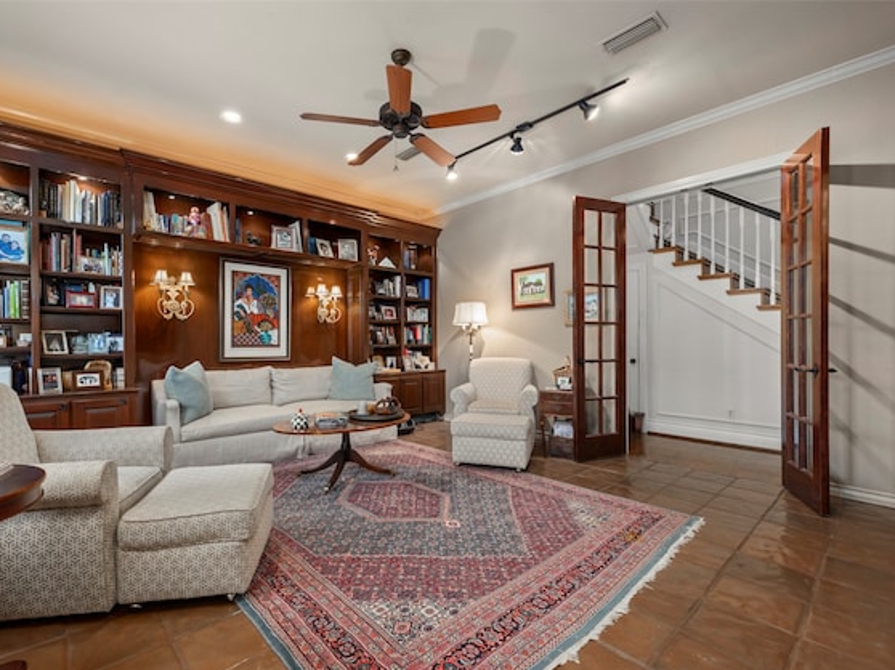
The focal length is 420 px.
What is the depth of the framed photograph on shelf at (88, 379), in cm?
348.2
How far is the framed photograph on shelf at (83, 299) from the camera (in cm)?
352.5
